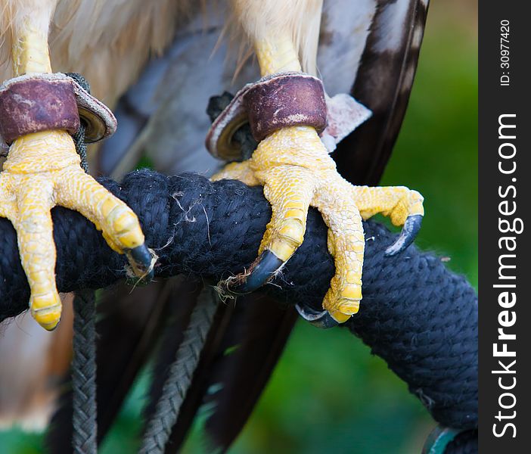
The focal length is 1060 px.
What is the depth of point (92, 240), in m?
0.259
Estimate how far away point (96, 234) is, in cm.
26.0
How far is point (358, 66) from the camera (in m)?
0.356
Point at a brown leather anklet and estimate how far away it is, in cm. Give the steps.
Position in the image: (284, 112)
Edges: (212, 124), (367, 109)
Apparent size = sqrt((367 - 212)^2 + (124 - 109)^2) = 156 px
Physical size ≈ 4.4 cm
Depth = focal length * physical size / apparent size = 1060 * 4.4 / 156 = 29.9 cm
